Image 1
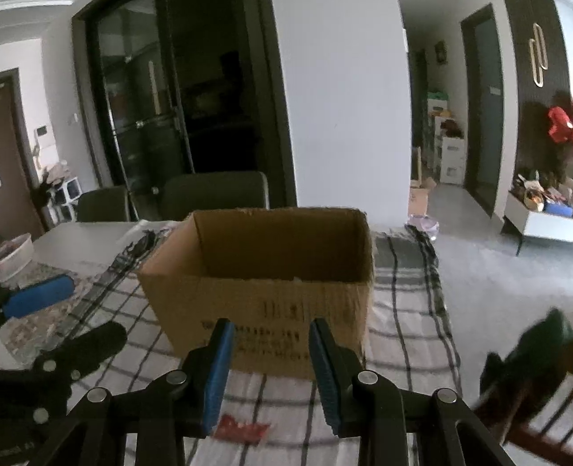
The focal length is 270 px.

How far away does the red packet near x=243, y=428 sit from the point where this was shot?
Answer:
Depth: 21.9cm.
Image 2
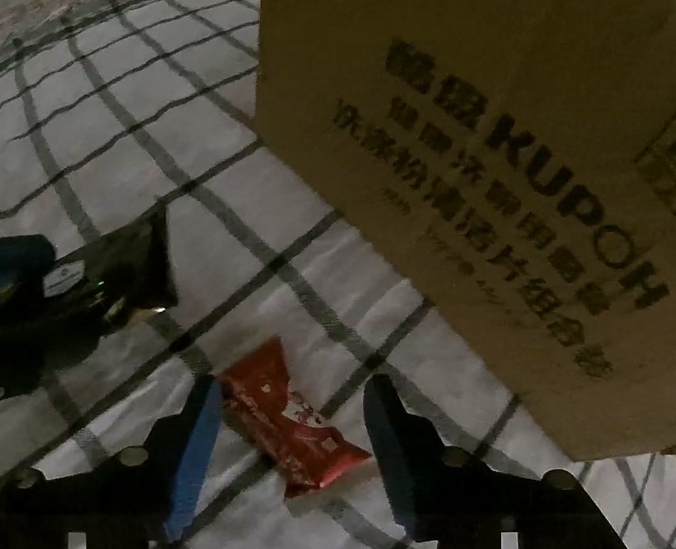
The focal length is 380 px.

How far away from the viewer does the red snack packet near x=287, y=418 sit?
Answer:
The red snack packet near x=287, y=418 sits about 11.5cm away.
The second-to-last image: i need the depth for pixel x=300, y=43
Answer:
Pixel x=300, y=43 sits about 107.5cm away.
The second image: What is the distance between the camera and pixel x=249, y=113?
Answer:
Approximately 20.3cm.
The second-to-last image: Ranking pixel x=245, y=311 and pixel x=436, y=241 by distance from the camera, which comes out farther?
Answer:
pixel x=436, y=241
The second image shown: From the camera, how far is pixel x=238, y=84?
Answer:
That's 21.6cm.
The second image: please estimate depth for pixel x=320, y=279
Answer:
Somewhere near 16.1cm.
